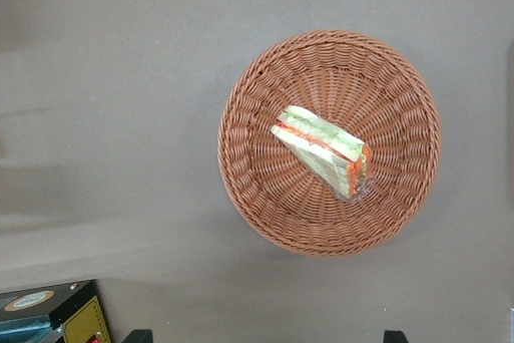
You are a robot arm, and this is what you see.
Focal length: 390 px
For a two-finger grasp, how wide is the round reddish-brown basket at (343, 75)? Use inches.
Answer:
11.4 inches
